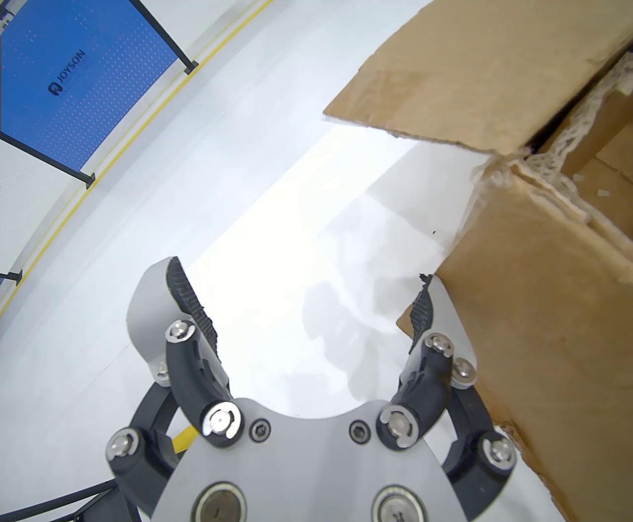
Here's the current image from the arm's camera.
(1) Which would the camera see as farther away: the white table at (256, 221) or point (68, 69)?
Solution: Point (68, 69).
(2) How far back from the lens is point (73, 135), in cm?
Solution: About 183.4 cm.
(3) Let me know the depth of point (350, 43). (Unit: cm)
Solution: About 133.8 cm.
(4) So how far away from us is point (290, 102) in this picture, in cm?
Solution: About 137.4 cm.
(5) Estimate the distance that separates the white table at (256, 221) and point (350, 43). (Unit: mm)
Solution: About 1669 mm.
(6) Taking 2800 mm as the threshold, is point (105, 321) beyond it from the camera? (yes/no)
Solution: No.
